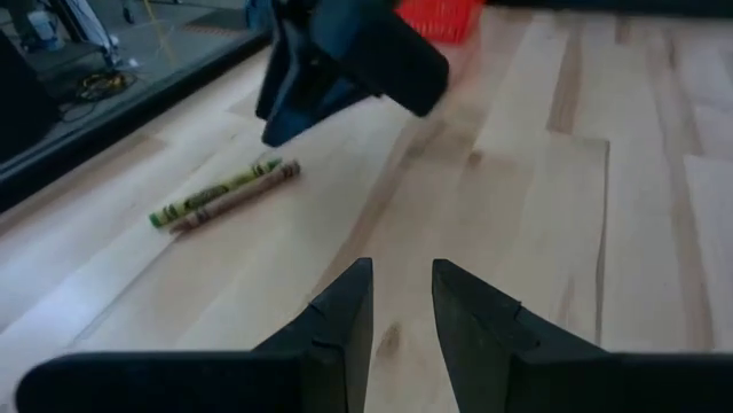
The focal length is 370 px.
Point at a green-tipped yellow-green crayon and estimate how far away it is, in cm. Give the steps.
Pixel: (187, 205)
Edges: (151, 222), (281, 160)
Size in pixels = sqrt((281 - 151)^2 + (222 - 160)^2) = 144 px
Actual size: about 8.9 cm
Distance = focal length * actual size / size in pixels = 370 * 8.9 / 144 = 22.9 cm
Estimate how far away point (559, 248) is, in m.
0.197
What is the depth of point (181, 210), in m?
0.230
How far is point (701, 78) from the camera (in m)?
0.312
